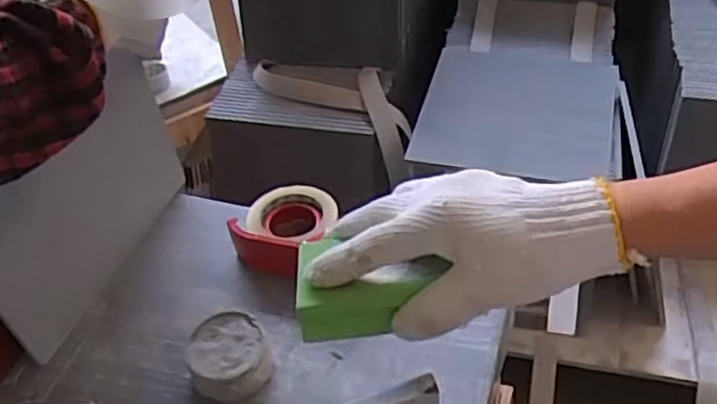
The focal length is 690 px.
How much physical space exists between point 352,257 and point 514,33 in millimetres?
1111

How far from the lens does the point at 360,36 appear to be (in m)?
1.27

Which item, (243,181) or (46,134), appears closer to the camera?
(46,134)

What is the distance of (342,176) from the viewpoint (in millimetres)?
1243

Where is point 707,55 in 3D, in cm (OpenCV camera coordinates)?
(61.7, -26.0, 122.3)

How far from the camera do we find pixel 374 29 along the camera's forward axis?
50.41 inches

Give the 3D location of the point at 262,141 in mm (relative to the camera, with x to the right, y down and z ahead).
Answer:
(-173, -110, 1248)

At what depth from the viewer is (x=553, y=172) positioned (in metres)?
1.07

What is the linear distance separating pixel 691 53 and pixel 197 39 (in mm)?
1337

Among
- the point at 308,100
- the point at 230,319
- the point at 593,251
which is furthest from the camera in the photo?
the point at 308,100

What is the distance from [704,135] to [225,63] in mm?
1172

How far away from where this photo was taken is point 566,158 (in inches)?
42.98

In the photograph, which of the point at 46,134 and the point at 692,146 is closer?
the point at 46,134

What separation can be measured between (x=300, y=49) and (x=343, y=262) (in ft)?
3.17

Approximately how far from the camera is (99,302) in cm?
79.1

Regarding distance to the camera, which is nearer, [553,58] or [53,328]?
[53,328]

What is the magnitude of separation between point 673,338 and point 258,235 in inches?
29.79

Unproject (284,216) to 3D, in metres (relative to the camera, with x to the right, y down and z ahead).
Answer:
(-0.090, 0.018, 0.843)

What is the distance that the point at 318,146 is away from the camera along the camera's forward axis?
121.7 centimetres

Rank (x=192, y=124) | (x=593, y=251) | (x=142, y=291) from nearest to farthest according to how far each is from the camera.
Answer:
(x=593, y=251)
(x=142, y=291)
(x=192, y=124)

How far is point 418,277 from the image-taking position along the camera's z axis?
1.269 feet

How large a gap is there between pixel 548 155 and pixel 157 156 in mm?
599

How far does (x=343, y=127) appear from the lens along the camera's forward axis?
1188 millimetres
